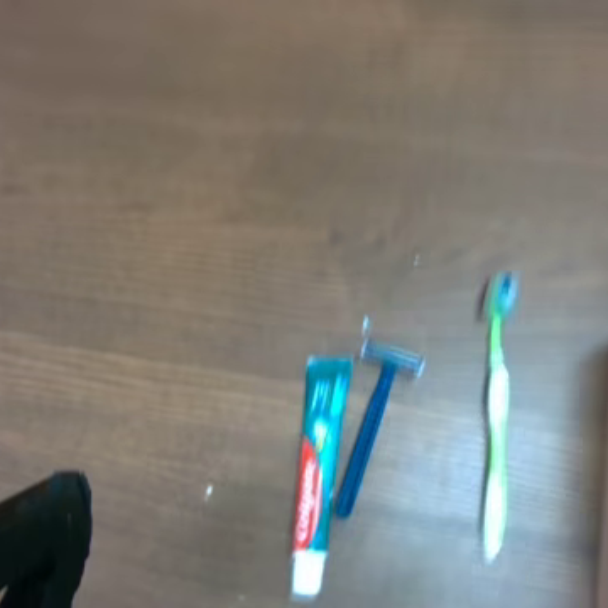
If this photo were flipped vertically, which side of the toothpaste tube at 326,370 would the green toothbrush at 500,301 appear on, left or right?
[1] left [2] right
2
A horizontal scan of the image sees the toothpaste tube at 326,370 before the green toothbrush at 500,301. At which edge, left or right, does the scan finish?
[1] right [2] left
1
